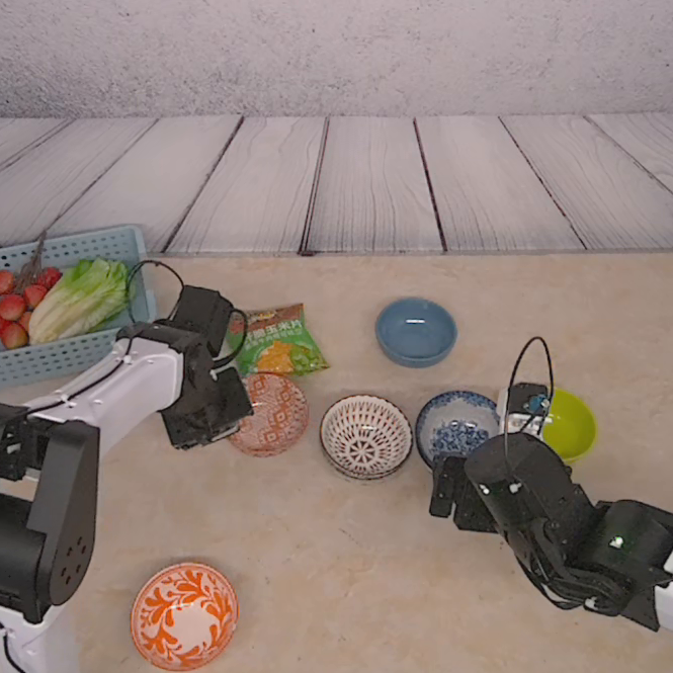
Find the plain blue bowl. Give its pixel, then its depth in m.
(415, 332), 1.113 m
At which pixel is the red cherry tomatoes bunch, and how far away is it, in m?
(2, 306), 1.122 m
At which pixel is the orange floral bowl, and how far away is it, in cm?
(184, 616), 85.4 cm
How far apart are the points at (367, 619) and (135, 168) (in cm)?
71.0
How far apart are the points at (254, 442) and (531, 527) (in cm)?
46.1
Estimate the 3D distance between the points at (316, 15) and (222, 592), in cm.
70.6
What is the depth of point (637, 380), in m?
1.09
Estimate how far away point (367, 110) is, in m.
1.07
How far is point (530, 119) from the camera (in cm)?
108.6
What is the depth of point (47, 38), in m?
0.99
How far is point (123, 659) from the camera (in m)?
0.84
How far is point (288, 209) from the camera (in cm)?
120.7
